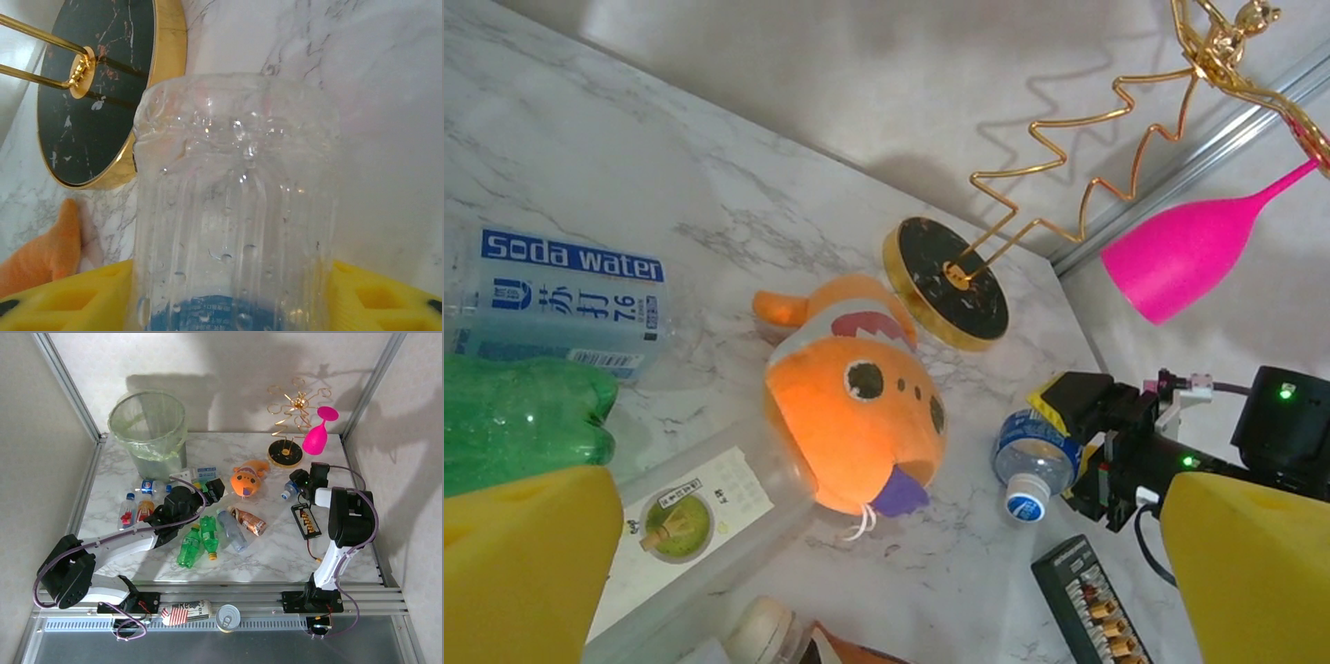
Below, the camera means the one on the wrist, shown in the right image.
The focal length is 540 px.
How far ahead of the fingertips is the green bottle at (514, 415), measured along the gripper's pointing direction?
About 86 millimeters.
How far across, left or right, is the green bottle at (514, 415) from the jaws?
Left: 140 millimeters.
